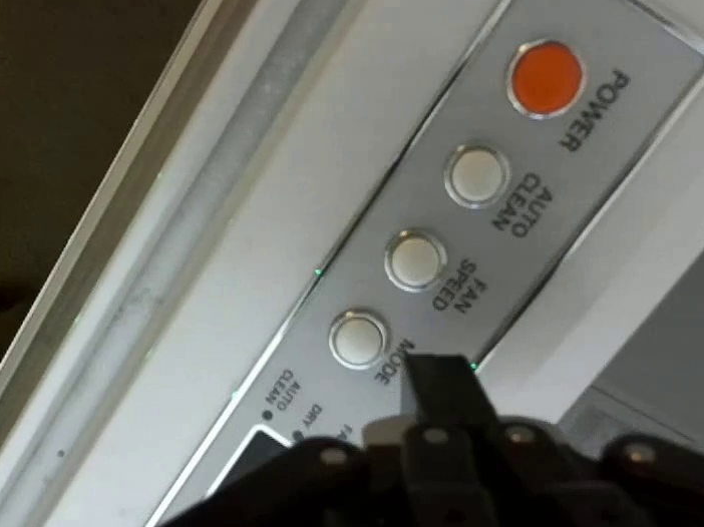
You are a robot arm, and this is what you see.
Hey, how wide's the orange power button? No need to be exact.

2 cm

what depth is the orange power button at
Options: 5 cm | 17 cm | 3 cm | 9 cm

17 cm

